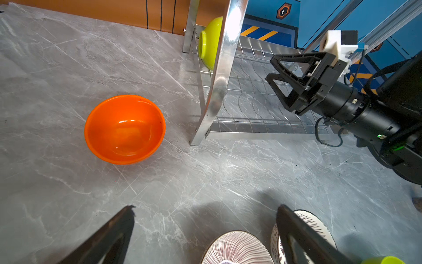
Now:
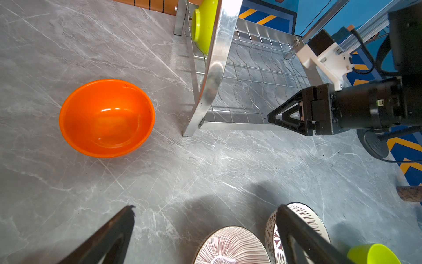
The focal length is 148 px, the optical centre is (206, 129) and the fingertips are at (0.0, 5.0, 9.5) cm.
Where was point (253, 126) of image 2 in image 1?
[257, 135]
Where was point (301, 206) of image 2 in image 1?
[306, 213]
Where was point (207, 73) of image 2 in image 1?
[212, 87]
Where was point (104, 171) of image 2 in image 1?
[119, 177]
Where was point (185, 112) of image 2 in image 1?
[192, 122]
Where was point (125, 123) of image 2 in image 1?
[139, 134]
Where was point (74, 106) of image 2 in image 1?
[96, 118]
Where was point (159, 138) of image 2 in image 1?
[168, 147]
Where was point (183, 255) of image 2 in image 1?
[191, 259]
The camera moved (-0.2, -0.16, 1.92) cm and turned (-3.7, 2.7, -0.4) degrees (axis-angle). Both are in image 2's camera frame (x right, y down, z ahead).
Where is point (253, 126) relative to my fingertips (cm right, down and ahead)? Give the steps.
Same point in image 1: (257, 135)
Lens distortion: small
Without the rotation = (257, 135) rotated by (3.7, -2.7, 0.4) degrees = (249, 126)
Shift in x = 249 - 253 = -4 px, too small to triangulate
Depth ≈ 31.0 cm
Right of the camera = (x - centre x) · depth / focal length = (253 - 206) · 31.0 / 148 = 9.8 cm
Down from the camera = (y - centre y) · depth / focal length = (126 - 129) · 31.0 / 148 = -0.6 cm
From the fingertips = (right, down, depth) - fingertips = (9.8, -0.6, 31.0) - (0.0, 5.0, 9.5) = (9.8, -5.6, 21.5) cm
Would closing now pinch that exact spot? no
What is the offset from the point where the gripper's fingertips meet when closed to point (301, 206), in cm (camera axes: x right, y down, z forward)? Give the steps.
Same point in image 1: (306, 213)
Lens distortion: small
Without the rotation = (306, 213) rotated by (3.7, -2.7, 0.4) degrees = (293, 199)
Shift in x = 293 - 301 = -8 px, too small to triangulate
Depth ≈ 24.6 cm
Right of the camera ≈ 15.8 cm
Down from the camera ≈ 11.9 cm
From the fingertips = (right, down, depth) - fingertips = (15.8, 11.9, 24.6) - (0.0, 5.0, 9.5) = (15.8, 6.9, 15.1) cm
Would closing now pinch that exact spot? no
